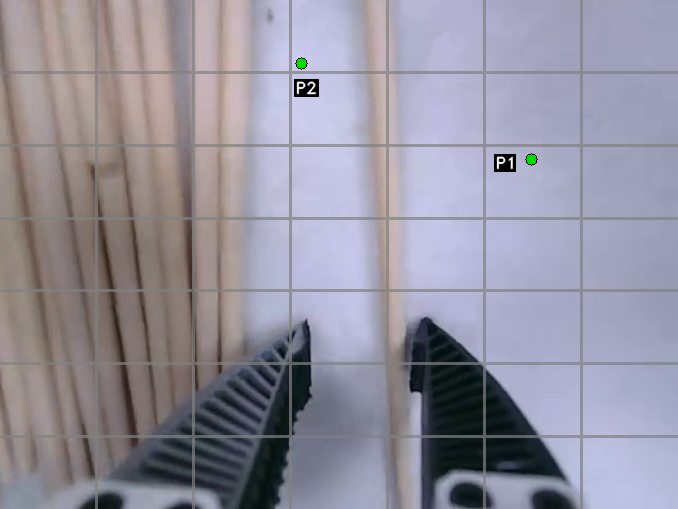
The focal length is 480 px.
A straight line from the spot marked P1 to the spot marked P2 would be 0.054 m long.
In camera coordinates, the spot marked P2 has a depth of 0.100 m.
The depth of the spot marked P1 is 0.107 m.
